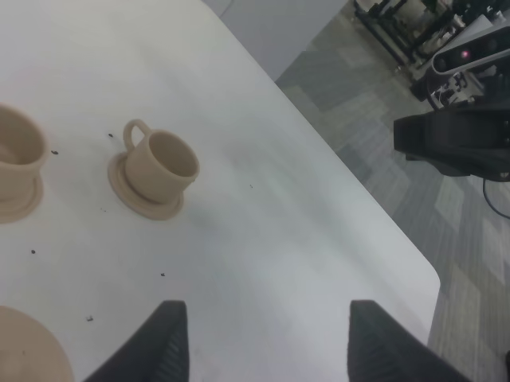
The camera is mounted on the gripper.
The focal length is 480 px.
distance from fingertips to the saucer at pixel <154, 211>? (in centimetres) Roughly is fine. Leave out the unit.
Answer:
29
